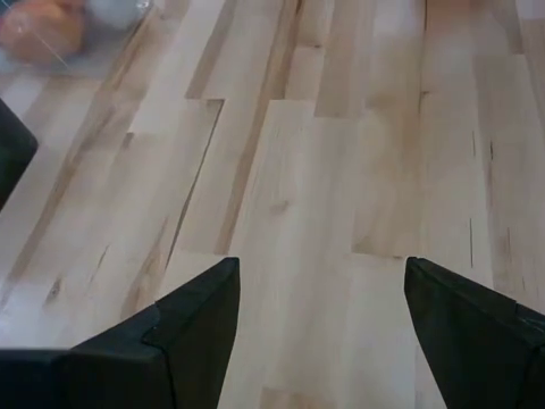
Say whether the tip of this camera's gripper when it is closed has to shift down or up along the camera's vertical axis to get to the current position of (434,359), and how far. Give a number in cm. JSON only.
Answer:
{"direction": "down", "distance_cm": 1.8}

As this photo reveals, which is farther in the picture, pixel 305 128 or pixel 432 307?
pixel 305 128

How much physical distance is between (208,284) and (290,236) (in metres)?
0.18

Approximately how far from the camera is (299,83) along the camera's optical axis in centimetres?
34.3

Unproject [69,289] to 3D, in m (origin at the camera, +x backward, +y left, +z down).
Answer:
(-0.279, 0.151, 0.063)

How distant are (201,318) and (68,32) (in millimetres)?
414

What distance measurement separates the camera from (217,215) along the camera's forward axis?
0.941 ft

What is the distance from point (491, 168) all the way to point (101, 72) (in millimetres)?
395

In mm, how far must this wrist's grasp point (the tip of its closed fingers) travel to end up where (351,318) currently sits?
135

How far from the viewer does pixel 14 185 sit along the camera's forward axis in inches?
13.52

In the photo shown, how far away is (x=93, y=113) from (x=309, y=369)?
320 mm

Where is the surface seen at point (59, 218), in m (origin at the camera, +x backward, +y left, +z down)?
(-0.315, 0.178, 0.012)

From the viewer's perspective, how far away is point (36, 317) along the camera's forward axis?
272mm

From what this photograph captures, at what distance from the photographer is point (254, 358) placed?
0.747ft

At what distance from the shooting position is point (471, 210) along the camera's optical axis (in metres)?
0.25

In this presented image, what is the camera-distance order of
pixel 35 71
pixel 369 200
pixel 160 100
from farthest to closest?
pixel 35 71, pixel 160 100, pixel 369 200

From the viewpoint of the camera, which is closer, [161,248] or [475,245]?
[475,245]

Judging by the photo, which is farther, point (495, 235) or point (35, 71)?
point (35, 71)

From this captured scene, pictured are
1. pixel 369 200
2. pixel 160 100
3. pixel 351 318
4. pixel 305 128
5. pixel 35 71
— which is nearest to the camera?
pixel 351 318

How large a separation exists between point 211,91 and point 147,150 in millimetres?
85

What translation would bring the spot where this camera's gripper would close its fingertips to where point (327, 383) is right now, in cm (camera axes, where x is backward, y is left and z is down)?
(-10.4, -1.7, 8.5)

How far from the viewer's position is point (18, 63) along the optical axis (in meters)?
0.42

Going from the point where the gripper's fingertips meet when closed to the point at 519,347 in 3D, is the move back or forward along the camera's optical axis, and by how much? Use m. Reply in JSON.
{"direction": "back", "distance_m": 0.051}

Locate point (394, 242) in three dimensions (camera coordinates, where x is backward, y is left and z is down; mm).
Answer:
(-247, -84, 26)

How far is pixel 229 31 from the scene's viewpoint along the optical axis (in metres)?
0.40

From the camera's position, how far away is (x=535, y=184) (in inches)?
9.74

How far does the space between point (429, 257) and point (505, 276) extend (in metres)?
0.05
